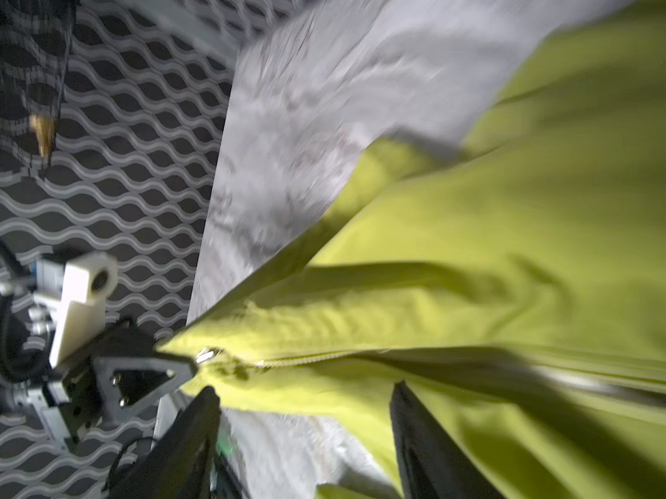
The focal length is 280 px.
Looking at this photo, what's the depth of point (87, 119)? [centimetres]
Roughly 48.1 cm from the viewpoint.
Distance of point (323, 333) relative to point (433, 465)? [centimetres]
I'd say 13.2 cm.
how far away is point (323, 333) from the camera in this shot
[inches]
I'd say 7.8 in.
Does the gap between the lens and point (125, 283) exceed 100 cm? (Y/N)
N
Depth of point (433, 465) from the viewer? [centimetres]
Point (433, 465) sits about 7.1 cm away.
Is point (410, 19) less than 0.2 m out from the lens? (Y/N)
N
